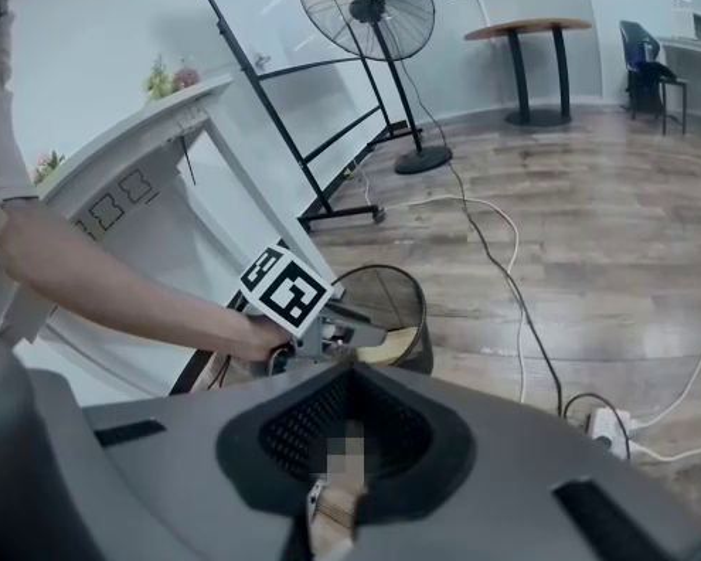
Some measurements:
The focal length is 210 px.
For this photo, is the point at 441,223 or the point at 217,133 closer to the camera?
point at 217,133
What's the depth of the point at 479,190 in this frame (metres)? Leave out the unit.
0.856
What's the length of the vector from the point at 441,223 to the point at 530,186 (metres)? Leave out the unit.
0.472
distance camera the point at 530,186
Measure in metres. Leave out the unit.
0.723
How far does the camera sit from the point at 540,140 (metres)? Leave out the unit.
0.897
